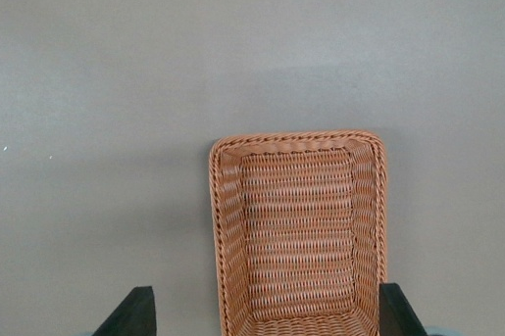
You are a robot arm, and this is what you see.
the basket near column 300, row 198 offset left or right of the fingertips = right 2.7cm
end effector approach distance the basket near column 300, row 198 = 41.2cm
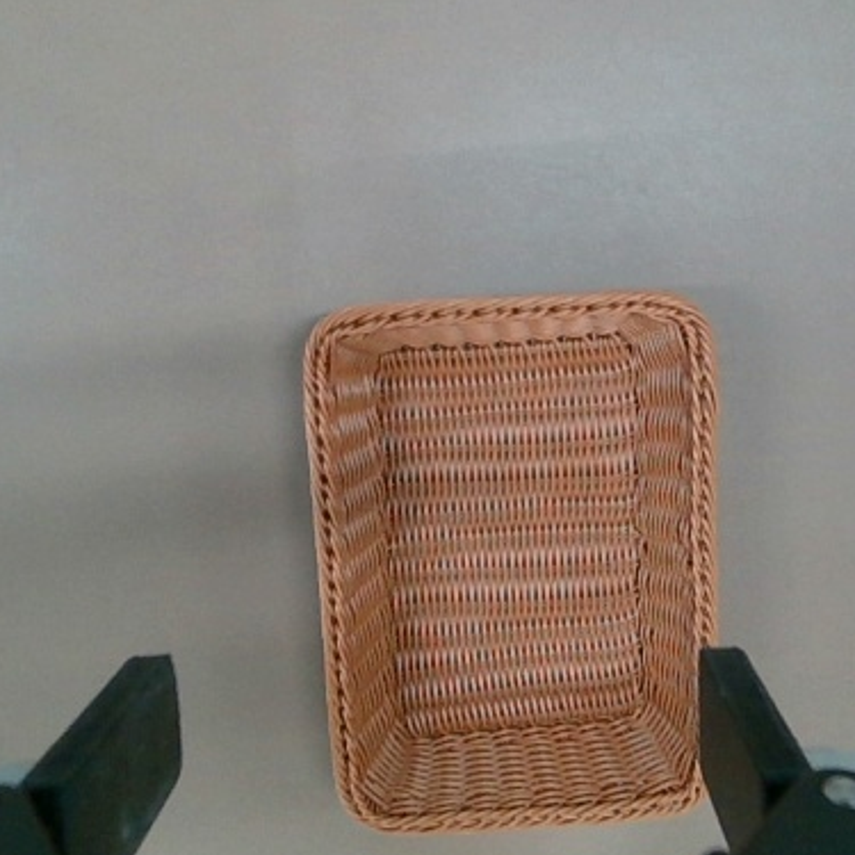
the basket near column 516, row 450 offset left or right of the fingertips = right 2.7cm
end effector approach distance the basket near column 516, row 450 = 41.3cm
